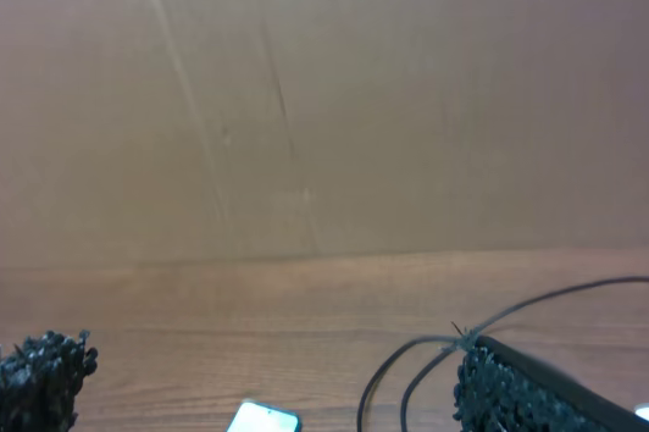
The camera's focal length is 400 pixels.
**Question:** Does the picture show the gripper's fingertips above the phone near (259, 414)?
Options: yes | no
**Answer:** yes

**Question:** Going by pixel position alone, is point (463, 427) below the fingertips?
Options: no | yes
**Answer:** yes

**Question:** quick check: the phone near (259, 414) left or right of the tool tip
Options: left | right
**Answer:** left

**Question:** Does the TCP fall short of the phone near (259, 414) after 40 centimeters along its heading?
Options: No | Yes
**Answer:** No

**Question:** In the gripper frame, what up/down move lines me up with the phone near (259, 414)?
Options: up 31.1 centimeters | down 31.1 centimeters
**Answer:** down 31.1 centimeters

